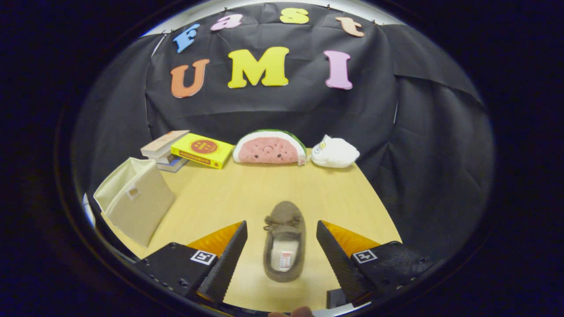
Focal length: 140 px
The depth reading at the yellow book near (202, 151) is 55.3 cm.
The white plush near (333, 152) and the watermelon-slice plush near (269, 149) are 25.0 cm apart.
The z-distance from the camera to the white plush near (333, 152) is 53.1 cm.
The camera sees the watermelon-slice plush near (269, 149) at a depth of 55.5 cm.
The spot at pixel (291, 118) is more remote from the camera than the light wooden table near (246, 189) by 34.9 cm.
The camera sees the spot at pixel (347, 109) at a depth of 74.4 cm.
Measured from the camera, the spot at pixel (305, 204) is 39.9 cm away.
